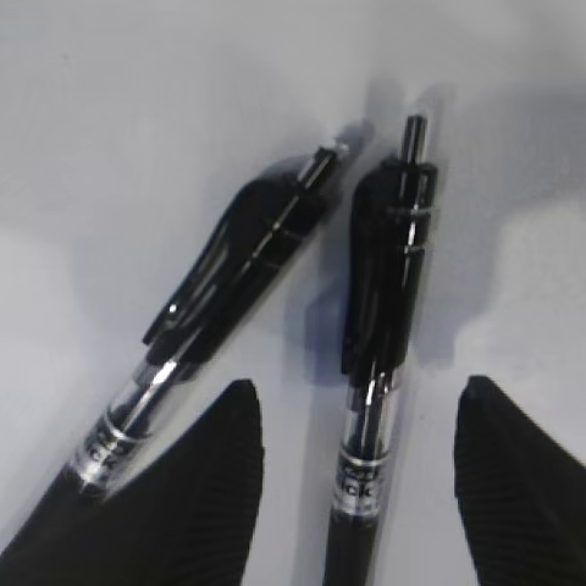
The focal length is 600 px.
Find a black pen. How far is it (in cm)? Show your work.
Position in the image: (274, 214)
Edge pixels: (147, 330), (198, 370)
Apparent size = √((198 − 147)² + (370 − 330)²) = 65 px
Real size ≈ 1.3 cm
Depth = focal length × real size ÷ apparent size = 600 × 1.3 ÷ 65 = 12.0 cm
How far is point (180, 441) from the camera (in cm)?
9.2
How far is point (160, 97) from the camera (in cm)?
11.6
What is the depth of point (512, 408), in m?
0.10
